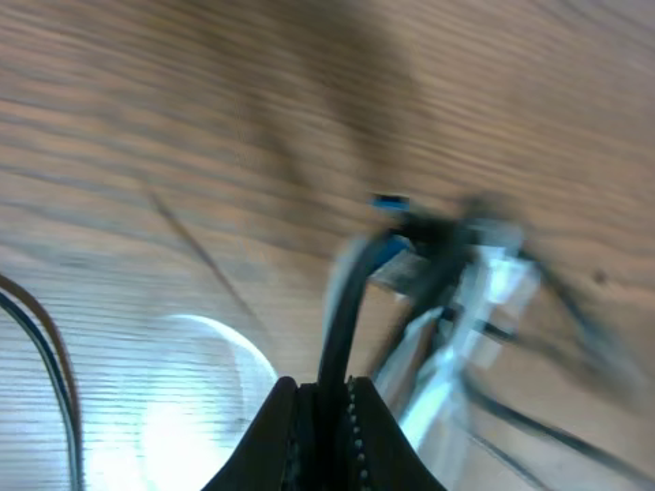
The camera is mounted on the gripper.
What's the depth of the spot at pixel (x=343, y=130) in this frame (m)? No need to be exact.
It's roughly 0.25 meters from the lens.
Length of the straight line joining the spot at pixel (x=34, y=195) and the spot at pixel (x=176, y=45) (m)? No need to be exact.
Approximately 0.10 meters.
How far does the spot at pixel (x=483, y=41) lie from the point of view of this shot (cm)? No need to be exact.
It's 27 centimeters away.
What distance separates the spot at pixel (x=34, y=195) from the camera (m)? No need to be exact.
Somewhere near 0.20 meters.
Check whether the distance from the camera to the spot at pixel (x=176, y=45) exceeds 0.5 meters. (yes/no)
no
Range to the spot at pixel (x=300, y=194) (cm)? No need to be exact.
I'd estimate 24 centimeters.
